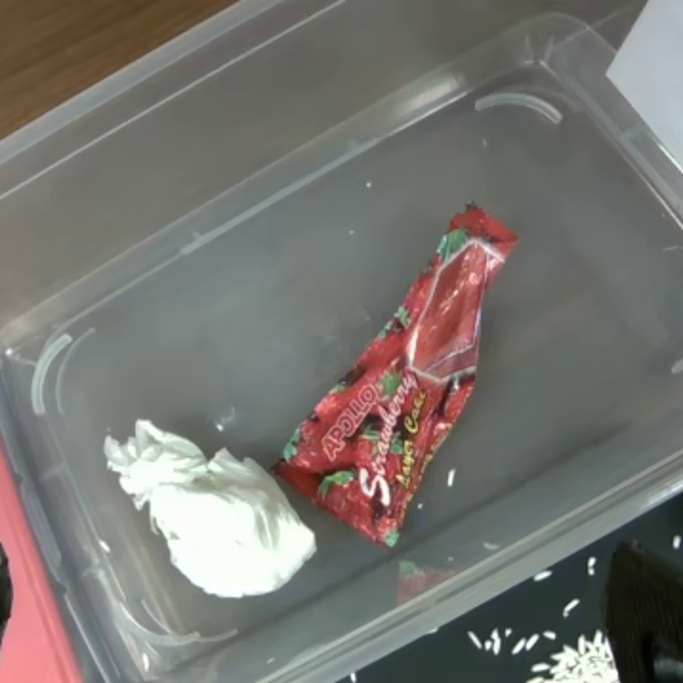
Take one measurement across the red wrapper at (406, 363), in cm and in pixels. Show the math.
Real size ≈ 13.4 cm
Edges: (332, 511), (483, 212)
Size in the image = √((483 − 332)² + (511 − 212)²) = 335 px
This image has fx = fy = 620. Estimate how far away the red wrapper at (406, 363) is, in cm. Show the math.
Depth = focal length × real size / size in the image = 620 × 13.4 / 335 = 24.8 cm
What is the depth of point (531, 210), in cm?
26.8
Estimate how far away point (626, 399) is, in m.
0.244
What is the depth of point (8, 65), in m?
0.337
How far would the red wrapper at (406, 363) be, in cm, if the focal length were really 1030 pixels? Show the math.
Depth = focal length × real size / size in the image = 1030 × 13.4 / 335 = 41.2 cm
